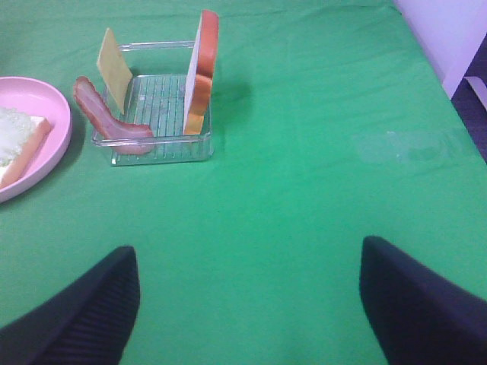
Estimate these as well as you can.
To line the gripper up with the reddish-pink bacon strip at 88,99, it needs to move 0.164 m left.
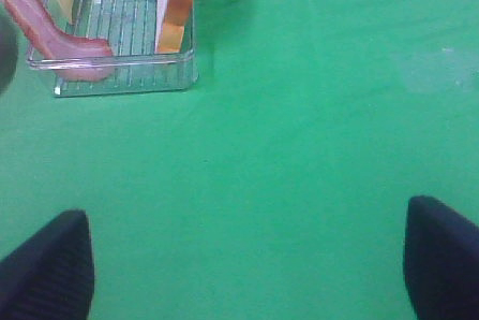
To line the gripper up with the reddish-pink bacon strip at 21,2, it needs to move 0.164 m left.
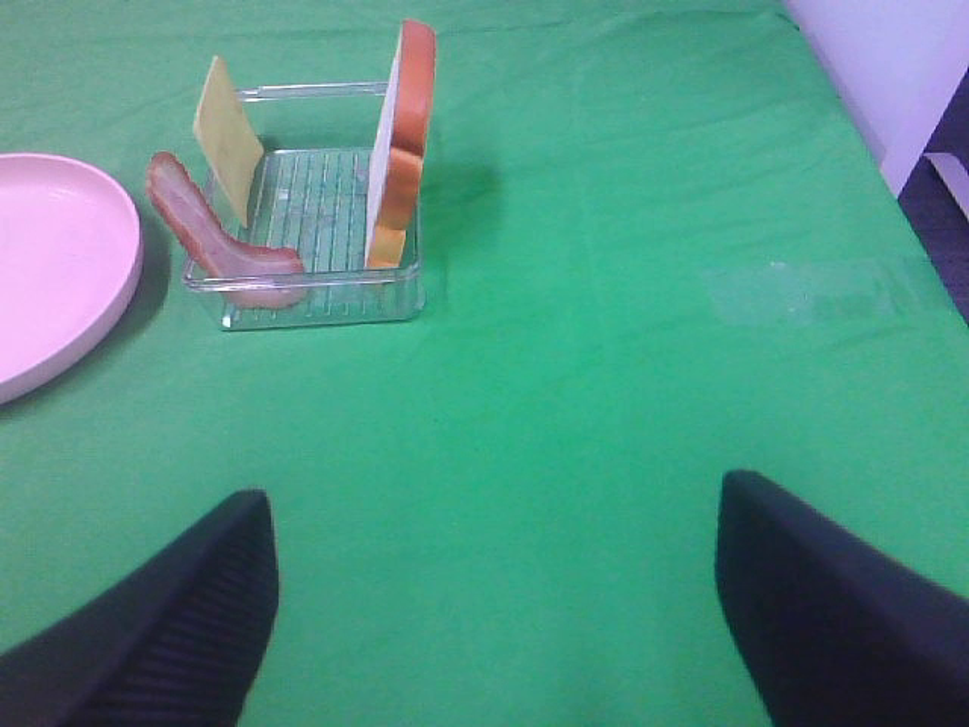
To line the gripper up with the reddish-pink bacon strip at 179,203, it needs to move 0.162 m left.
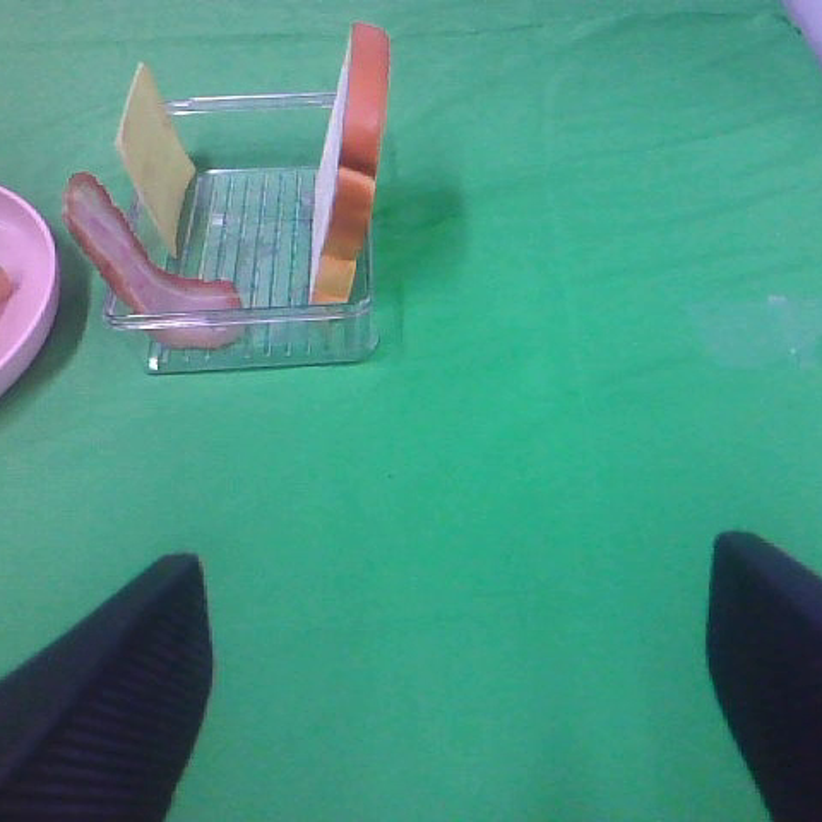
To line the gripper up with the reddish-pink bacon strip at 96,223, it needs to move 0.164 m left.
